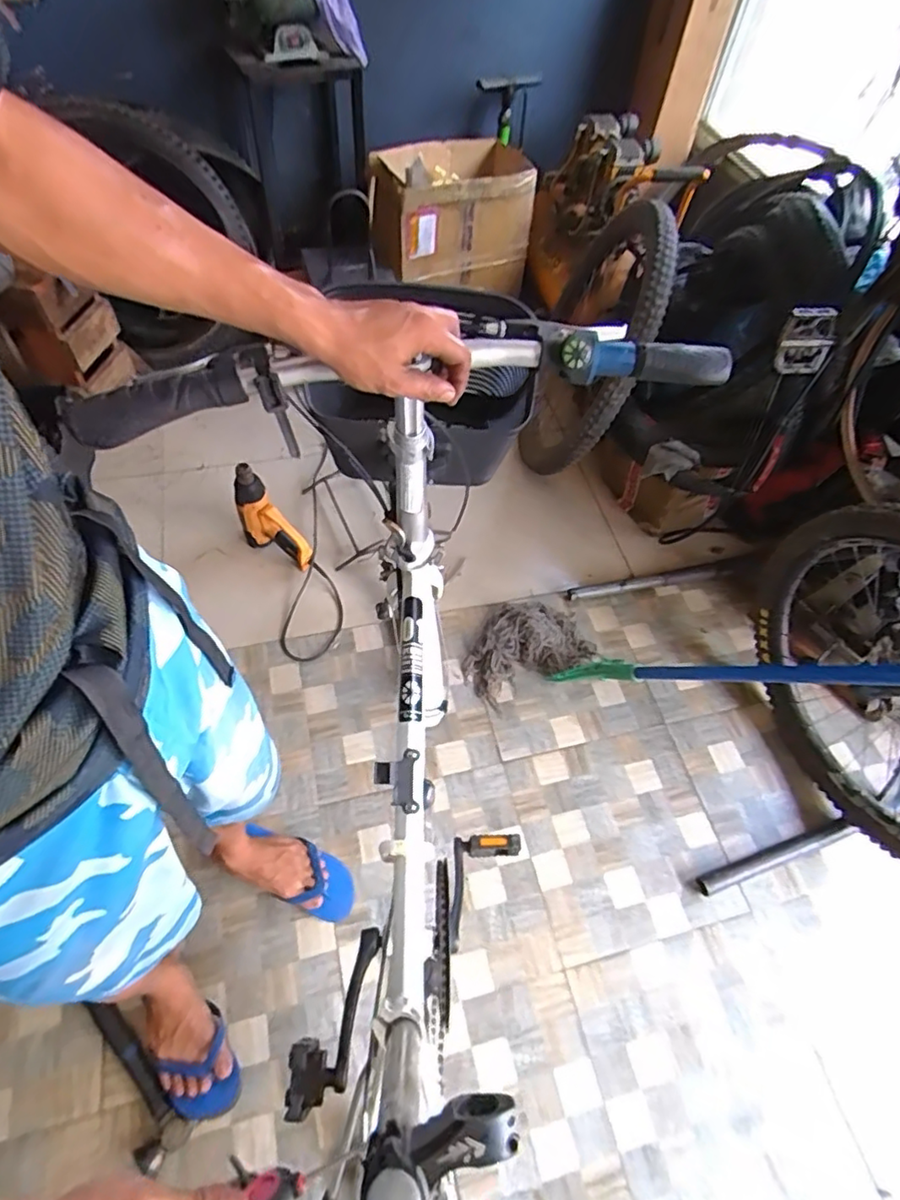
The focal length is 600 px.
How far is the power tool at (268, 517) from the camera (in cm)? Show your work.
Opposite edges: (235, 469), (309, 567)
Physical size across the view ≈ 29.6 cm
Size in pixels = sqrt((309 - 235)^2 + (567 - 469)^2) = 123 px
Distance from the camera = focal length * physical size / size in pixels = 600 * 29.6 / 123 = 144.4 cm
